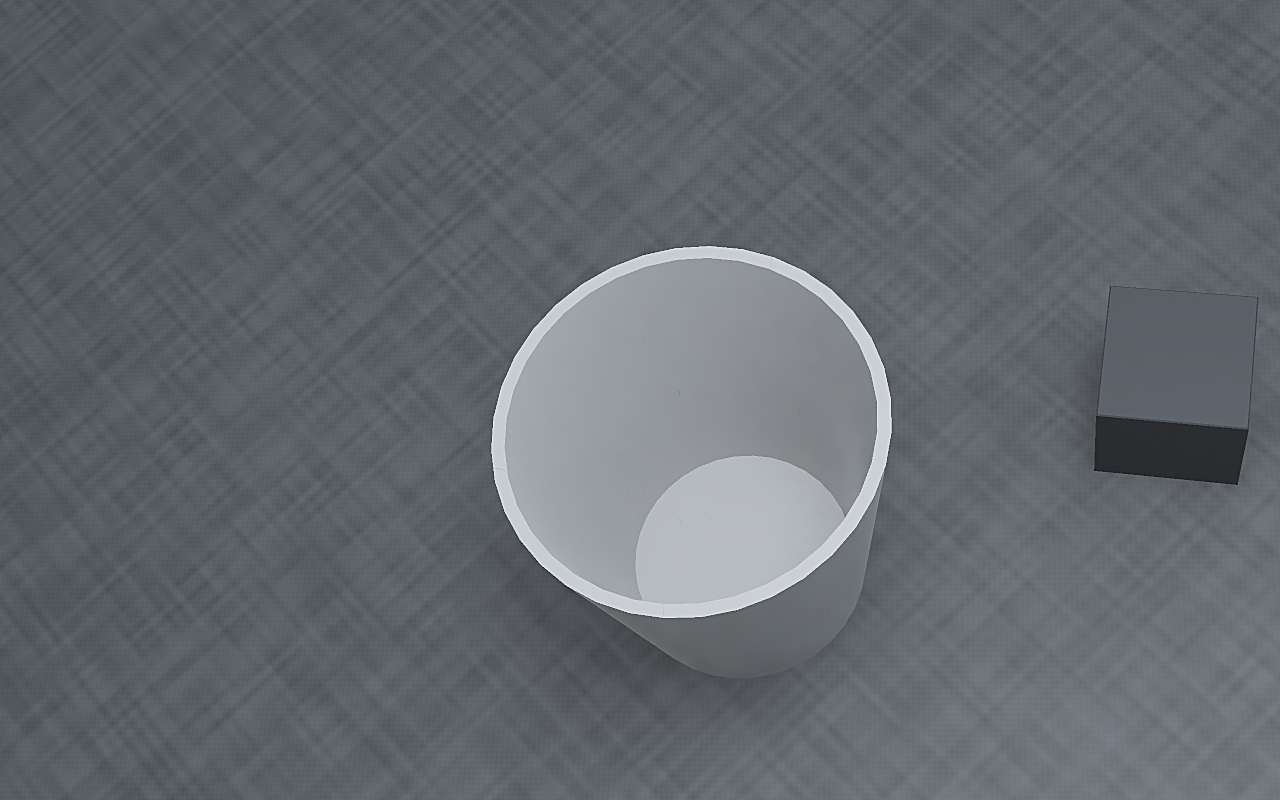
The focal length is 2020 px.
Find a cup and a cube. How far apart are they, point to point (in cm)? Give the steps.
Cup: pixel (700, 454), depth ≈ 51.6 cm
Cube: pixel (1175, 384), depth ≈ 47.3 cm
Difference in the image plane ≈ 11.1 cm
Depth difference = 51.6 - 47.3 = 4.3 cm
Straight-line distance = sqrt(difference in the image plane^2 + depth difference^2) = sqrt(11.1^2 + 4.3^2) = 11.9 cm
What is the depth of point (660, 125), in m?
0.571
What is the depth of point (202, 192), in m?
0.592
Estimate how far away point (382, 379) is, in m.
0.554
